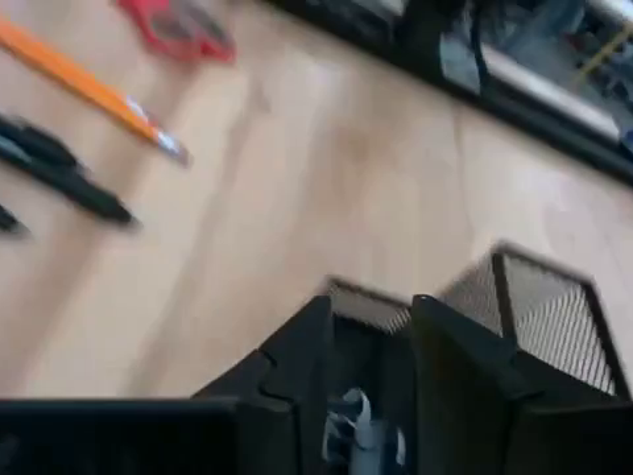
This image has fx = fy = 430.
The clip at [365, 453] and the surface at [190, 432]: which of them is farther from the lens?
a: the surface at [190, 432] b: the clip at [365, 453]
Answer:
b: the clip at [365, 453]
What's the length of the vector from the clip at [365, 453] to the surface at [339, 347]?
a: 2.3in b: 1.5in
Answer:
a: 2.3in
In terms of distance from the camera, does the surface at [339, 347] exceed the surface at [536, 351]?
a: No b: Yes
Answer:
b: Yes
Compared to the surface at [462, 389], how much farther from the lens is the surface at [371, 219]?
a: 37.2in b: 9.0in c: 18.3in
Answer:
b: 9.0in
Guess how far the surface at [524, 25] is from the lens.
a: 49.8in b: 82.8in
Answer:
b: 82.8in
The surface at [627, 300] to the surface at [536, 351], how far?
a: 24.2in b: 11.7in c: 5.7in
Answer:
b: 11.7in
